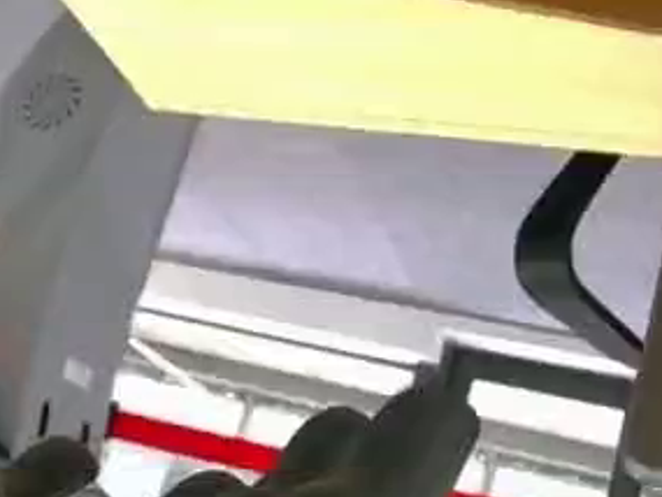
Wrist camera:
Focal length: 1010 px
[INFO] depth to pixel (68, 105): 130.7 cm
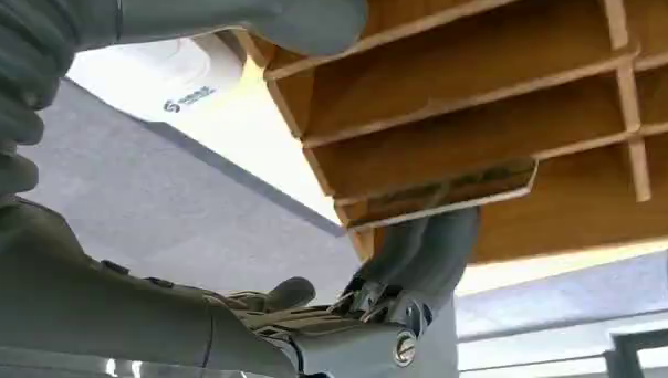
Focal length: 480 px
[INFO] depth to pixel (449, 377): 116.5 cm
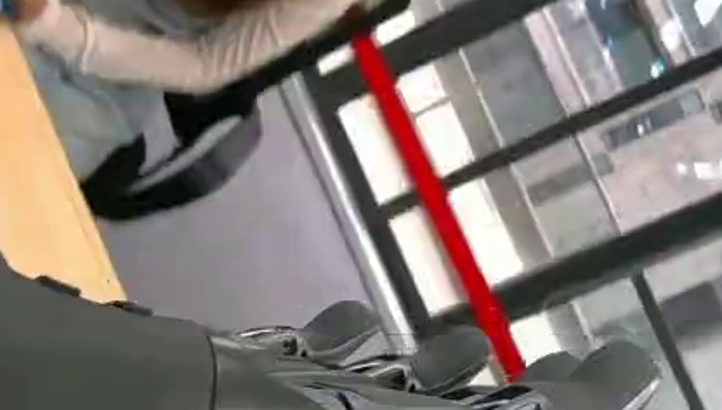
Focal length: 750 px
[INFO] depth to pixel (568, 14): 294.9 cm
